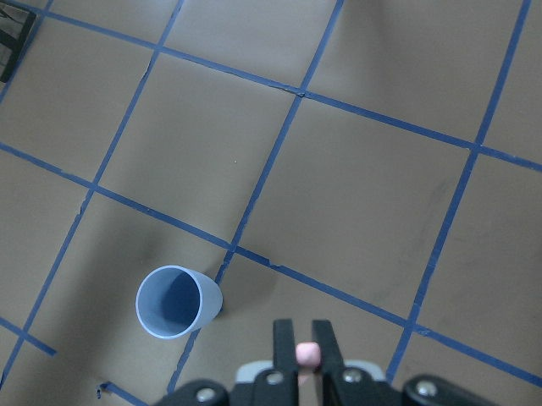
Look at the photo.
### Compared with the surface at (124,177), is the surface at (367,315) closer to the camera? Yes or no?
Yes.

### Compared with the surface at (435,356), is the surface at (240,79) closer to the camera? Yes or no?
No.

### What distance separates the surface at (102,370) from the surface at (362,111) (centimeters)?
50.4 cm.

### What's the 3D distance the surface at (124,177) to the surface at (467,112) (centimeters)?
48.8 cm.

